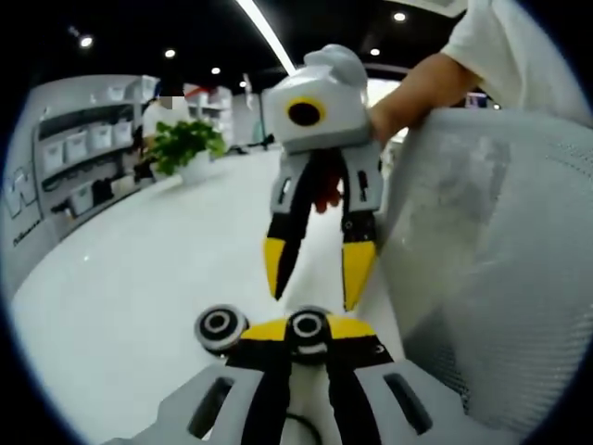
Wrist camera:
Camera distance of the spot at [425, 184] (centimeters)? The spot at [425, 184] sits about 19.4 centimetres away.
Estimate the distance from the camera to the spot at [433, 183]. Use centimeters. Somewhere near 18.2 centimetres.
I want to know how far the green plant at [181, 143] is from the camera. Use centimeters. That's 59.6 centimetres.
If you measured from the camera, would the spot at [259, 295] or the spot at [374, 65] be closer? The spot at [259, 295] is nearer.
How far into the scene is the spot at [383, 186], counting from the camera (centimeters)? Close to 13.5 centimetres.
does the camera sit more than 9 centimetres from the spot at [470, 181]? yes
